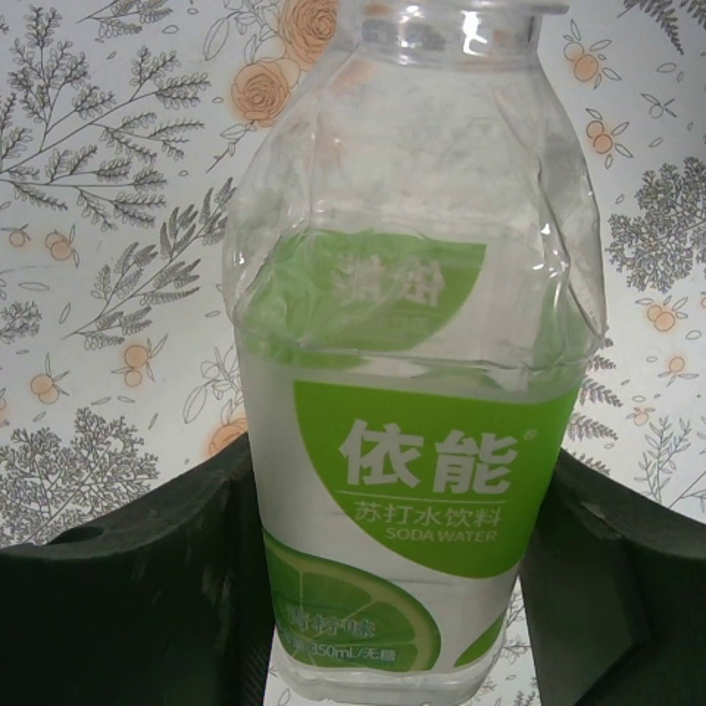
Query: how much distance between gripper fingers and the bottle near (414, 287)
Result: 2.6 inches
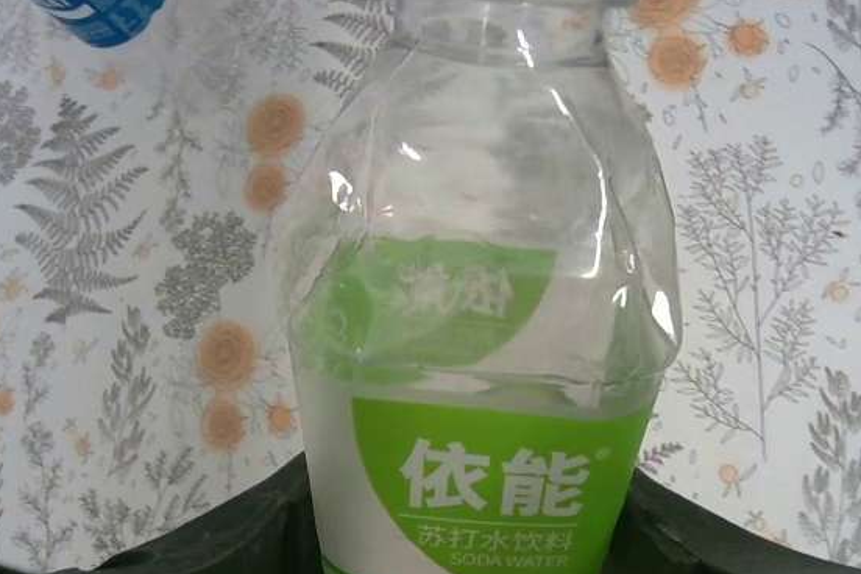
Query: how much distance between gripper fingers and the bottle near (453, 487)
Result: 2.3 inches
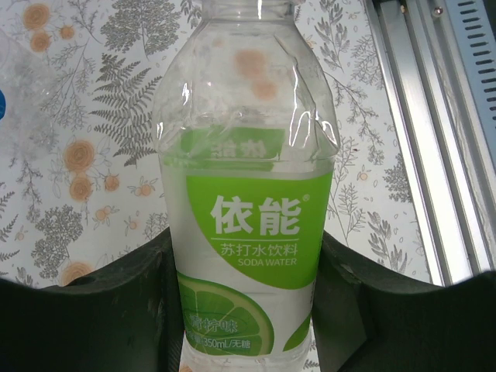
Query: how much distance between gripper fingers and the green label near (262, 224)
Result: 2.4 inches
